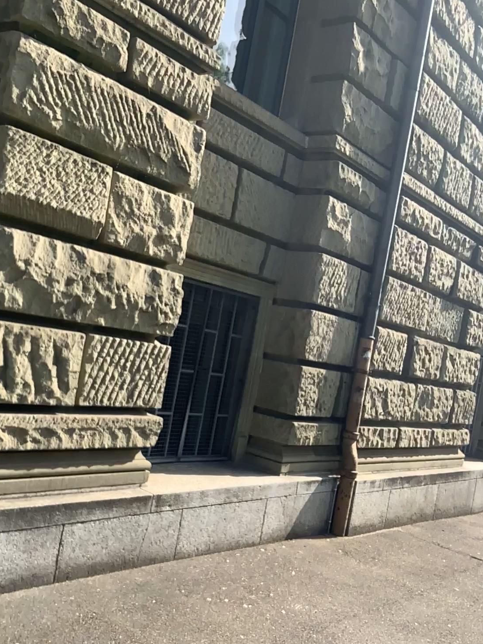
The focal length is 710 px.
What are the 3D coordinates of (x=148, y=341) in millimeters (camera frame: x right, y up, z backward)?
(-632, -133, -4767)

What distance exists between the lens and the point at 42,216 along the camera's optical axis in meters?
3.96

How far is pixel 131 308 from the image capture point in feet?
15.0

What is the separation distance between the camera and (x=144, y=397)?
188 inches

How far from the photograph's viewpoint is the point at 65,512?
13.7 feet

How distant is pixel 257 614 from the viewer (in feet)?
14.1

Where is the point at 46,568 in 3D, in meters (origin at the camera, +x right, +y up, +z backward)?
(-1.15, -1.45, -4.08)

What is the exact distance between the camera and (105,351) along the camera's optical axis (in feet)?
14.5

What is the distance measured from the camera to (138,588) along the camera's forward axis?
4.27 metres

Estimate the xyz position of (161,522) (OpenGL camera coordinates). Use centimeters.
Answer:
(-55, -138, -480)

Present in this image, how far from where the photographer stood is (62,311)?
4139 mm

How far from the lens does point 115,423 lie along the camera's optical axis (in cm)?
456
